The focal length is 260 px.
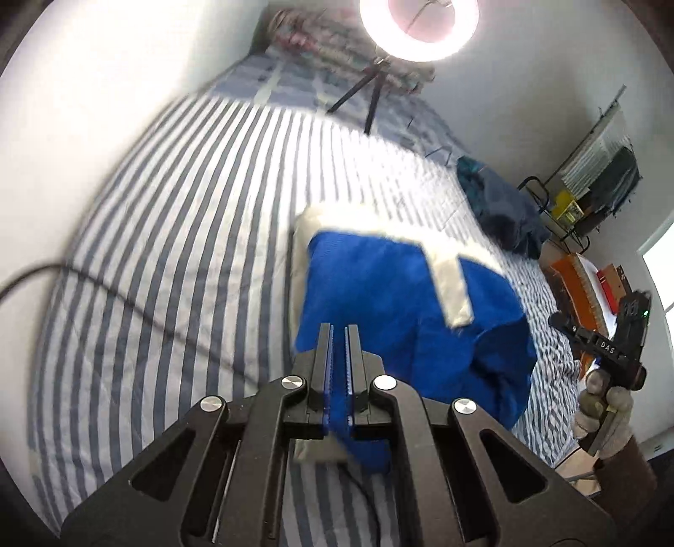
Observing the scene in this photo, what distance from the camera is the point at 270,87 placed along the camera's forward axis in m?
0.56

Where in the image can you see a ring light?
(416, 25)

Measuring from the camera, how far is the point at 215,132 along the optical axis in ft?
1.09

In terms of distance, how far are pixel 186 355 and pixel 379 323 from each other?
0.16m

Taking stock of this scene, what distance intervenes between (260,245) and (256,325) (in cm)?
8.6

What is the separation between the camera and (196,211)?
0.24 metres

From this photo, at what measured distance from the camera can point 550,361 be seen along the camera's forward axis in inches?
14.11

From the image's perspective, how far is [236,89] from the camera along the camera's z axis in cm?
49.0

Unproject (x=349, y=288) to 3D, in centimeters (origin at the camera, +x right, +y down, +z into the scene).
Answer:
(0.9, 1.9, 20.9)

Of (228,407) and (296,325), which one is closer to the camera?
(228,407)

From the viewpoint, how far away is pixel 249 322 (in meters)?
0.21

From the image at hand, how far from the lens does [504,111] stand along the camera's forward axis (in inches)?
54.13

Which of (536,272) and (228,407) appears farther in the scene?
(536,272)

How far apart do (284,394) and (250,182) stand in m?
0.29

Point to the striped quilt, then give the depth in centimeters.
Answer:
(168, 261), 20.2 centimeters

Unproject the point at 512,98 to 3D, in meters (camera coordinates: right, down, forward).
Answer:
(1.278, -1.224, 1.273)

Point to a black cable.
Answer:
(127, 300)

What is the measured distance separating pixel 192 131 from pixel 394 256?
0.35 metres

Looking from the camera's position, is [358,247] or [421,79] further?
[421,79]

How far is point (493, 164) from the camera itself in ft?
5.91
